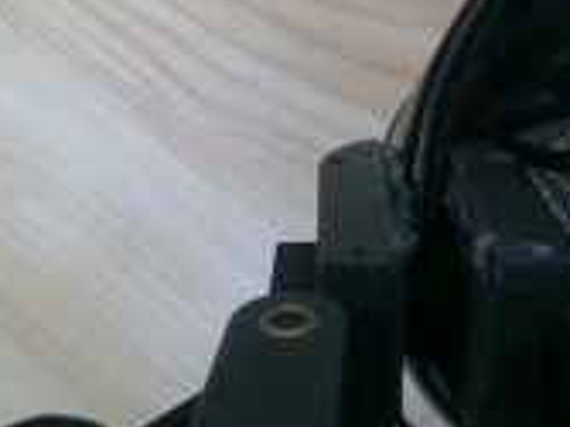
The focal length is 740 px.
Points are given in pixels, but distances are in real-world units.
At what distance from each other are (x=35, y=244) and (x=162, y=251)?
0.047 m

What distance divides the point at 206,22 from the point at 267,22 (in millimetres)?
19

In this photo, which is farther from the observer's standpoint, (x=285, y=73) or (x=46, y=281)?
(x=46, y=281)

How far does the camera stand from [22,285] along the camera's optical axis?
0.256m

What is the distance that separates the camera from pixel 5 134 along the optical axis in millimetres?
244

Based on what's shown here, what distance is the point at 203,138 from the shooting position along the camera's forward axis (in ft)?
0.712

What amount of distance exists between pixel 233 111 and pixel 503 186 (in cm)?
13.2

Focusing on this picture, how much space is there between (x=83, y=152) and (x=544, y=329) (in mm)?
184

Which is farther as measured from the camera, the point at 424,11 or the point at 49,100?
the point at 49,100

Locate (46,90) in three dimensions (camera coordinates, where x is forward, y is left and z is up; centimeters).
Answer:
(23.4, 7.3, 3.8)

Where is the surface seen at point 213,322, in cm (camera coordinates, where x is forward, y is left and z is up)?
(23.0, 2.1, -3.3)

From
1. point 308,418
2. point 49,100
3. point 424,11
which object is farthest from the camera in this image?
point 49,100

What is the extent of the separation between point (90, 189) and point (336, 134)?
0.083m

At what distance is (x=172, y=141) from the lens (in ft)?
0.726

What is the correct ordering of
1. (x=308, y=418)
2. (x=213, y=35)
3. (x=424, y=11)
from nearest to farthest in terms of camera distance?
(x=308, y=418) < (x=424, y=11) < (x=213, y=35)

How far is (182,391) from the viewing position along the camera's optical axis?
9.43 inches

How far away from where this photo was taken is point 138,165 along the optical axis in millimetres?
228

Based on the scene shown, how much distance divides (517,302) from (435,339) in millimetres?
19

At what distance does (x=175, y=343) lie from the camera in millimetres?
237

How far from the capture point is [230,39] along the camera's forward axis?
207mm

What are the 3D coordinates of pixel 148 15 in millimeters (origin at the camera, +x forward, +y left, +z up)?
(215, 39, 57)

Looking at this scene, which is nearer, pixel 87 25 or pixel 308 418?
pixel 308 418

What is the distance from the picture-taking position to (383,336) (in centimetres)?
8.1
